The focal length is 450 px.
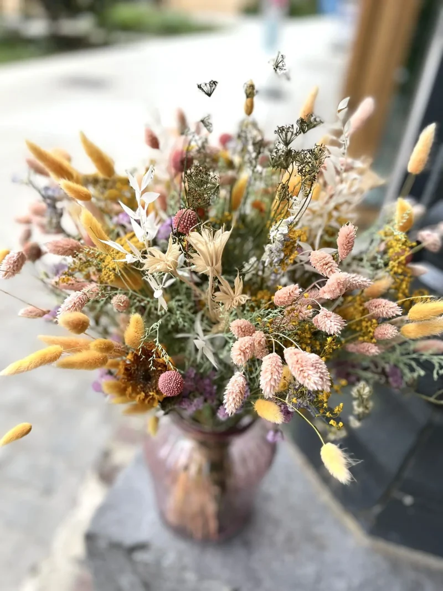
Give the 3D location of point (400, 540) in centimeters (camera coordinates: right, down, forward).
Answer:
(32, 44, 80)

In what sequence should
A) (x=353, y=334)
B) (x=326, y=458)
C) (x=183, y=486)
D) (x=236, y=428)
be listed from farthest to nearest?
(x=183, y=486), (x=236, y=428), (x=353, y=334), (x=326, y=458)

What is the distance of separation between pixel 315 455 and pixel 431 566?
0.27 m

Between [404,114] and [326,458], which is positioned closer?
[326,458]

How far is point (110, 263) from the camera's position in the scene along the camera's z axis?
41 centimetres

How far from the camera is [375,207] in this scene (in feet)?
6.16

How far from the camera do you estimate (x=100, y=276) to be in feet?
1.37

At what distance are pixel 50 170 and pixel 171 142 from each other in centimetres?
18

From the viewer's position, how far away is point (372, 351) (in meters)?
0.43

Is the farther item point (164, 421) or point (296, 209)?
point (164, 421)

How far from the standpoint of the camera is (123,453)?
106 cm

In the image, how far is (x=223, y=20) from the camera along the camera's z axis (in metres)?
11.4

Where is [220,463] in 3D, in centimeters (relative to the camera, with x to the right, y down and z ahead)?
(0, 26, 70)

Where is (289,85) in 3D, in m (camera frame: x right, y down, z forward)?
(0.69, -2.13, 4.52)

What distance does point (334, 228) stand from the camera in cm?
49

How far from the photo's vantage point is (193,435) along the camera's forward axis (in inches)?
24.6

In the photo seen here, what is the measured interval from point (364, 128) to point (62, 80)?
3.65 m

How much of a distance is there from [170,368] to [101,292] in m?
0.10

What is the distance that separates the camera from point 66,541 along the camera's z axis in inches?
37.9

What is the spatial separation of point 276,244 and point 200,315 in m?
0.12

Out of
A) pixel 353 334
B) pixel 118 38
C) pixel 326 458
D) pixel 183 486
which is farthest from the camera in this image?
pixel 118 38

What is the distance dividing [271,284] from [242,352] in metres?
0.15

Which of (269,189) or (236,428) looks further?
(236,428)
